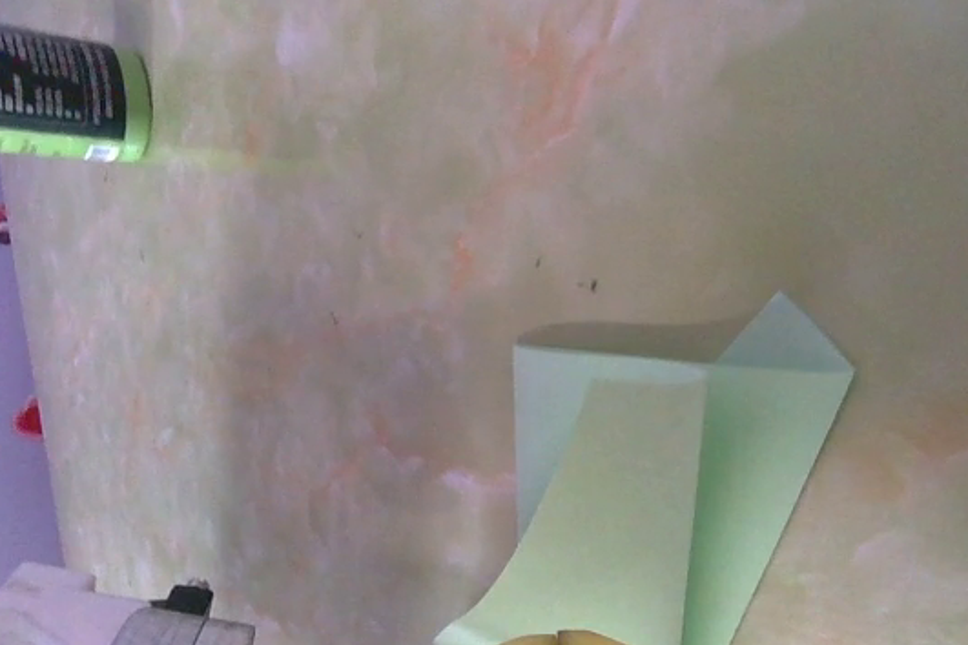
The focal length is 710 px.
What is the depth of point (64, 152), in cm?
30.4
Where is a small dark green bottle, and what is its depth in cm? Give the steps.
Pixel: (46, 86)
Edge pixels: (47, 155), (56, 35)
Size in pixels = √((56 − 47)² + (155 − 35)²) = 120 px
Physical size ≈ 4.8 cm
Depth = focal length × physical size / size in pixels = 710 × 4.8 / 120 = 28.4 cm
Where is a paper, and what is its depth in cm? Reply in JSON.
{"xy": [684, 478], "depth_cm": 13.7}
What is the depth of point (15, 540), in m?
0.602
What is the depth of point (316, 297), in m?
0.231
